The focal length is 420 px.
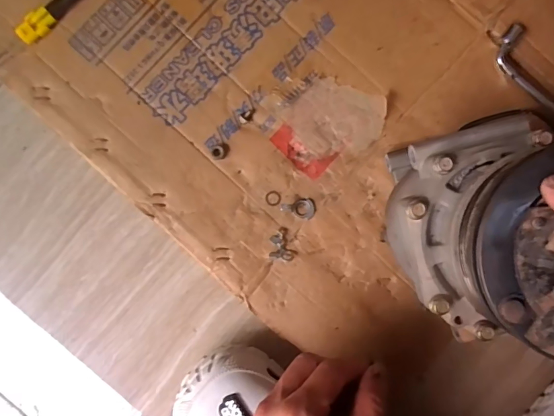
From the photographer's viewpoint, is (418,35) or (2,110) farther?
(2,110)

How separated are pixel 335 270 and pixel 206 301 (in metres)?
0.124

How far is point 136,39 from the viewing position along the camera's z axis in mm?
387

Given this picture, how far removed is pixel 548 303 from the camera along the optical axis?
7.44 inches

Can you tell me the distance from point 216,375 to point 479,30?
0.374 m

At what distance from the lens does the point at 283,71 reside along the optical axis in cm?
38.2

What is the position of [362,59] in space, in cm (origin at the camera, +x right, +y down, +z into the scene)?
(7.8, -13.4, 37.9)

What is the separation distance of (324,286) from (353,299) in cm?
2.9

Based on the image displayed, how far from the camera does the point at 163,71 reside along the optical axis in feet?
1.266

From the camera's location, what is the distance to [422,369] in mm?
393

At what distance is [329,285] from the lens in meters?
0.386

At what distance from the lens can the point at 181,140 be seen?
0.387 meters

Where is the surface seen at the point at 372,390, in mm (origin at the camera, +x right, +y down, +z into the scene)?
(66, 126, 291)

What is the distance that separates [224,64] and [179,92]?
0.048 meters

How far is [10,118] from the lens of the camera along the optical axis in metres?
0.415

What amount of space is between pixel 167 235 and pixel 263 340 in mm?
137

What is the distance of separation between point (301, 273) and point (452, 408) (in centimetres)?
19.4

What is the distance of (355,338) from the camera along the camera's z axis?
0.384 meters

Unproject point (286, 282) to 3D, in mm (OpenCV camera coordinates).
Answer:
(9, 68, 386)
